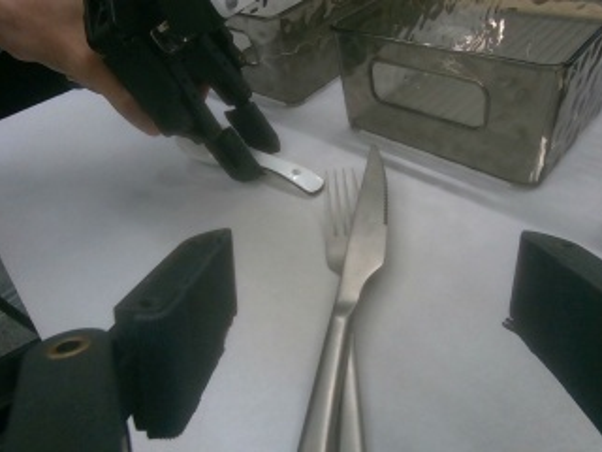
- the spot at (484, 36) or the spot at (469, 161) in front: the spot at (469, 161)
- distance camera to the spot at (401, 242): 0.23 metres
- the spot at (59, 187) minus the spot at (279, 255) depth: 0.11 metres
